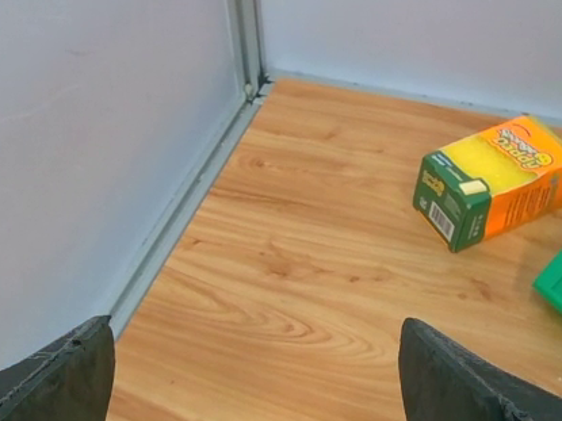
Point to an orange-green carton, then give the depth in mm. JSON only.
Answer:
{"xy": [497, 180], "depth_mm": 517}

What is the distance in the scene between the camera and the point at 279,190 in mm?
621

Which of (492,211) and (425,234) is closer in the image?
(492,211)

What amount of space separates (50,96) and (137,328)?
0.21 m

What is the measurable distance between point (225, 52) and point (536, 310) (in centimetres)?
45.0

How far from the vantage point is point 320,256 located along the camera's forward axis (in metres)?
0.56

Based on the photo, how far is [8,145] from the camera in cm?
41.9

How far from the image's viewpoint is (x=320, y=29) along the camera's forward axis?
72.0 cm

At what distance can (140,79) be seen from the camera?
1.837ft

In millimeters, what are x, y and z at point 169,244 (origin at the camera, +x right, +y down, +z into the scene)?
(-114, 35, 594)

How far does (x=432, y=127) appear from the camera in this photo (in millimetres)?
668

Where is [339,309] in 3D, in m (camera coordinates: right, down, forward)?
(0.051, 0.088, 0.517)

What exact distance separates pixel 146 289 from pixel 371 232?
22.5 centimetres

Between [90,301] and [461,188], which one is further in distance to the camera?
[90,301]

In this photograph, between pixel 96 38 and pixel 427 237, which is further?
pixel 427 237

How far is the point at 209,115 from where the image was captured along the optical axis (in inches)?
28.13

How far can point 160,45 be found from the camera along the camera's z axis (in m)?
0.58

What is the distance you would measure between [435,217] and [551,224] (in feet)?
0.38
